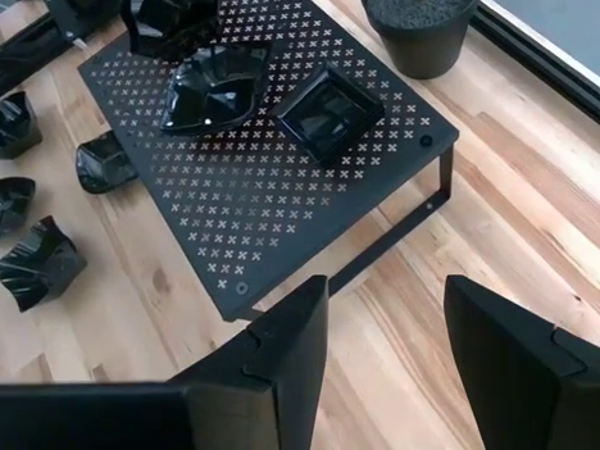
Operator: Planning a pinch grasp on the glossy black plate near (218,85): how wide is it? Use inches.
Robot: 3.1 in.
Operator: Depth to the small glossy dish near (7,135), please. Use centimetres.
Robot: 57.0 cm.
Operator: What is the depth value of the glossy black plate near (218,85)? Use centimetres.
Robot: 32.9 cm.
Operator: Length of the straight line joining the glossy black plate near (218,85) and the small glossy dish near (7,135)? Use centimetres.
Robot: 44.6 cm.
